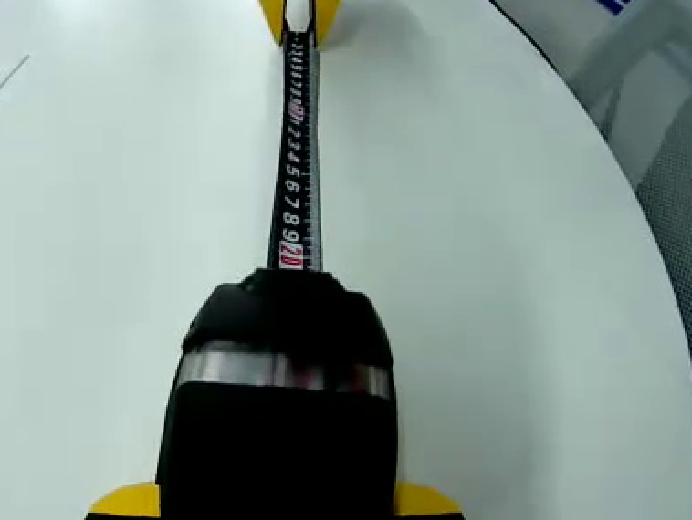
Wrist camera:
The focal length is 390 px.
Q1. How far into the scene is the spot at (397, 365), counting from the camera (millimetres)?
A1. 154

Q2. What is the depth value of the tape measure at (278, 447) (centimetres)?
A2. 6.9

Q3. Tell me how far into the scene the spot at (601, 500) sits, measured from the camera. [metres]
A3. 0.130

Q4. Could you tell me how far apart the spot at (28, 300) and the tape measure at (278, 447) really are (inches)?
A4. 6.4

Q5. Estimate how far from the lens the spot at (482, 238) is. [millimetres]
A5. 198

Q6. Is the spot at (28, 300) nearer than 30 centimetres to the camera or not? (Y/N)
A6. Y

